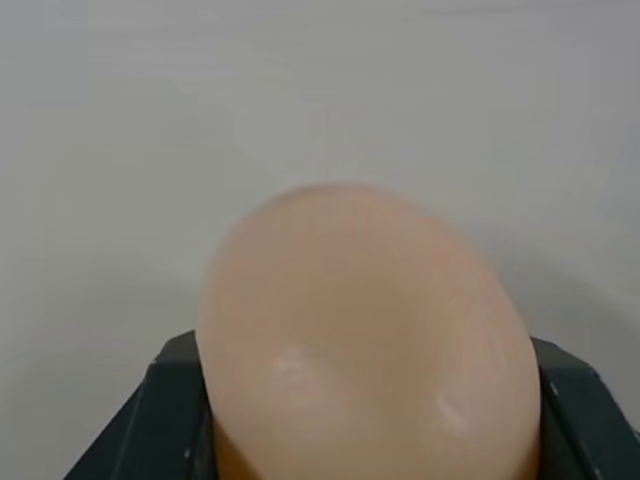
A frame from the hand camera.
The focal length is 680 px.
### Let me know the depth of the point at (274, 370).
2.8 in

### Does the point at (284, 245) appear deeper in the image than the point at (604, 319)?
No

### what depth is the point at (601, 291) at
5.2 in

### Estimate the camera's range to the point at (224, 291).
3.1 in

### Need depth of the point at (477, 430) from the camera.
2.6 in

### How much distance separates the camera from the point at (178, 360)?
3.0 in

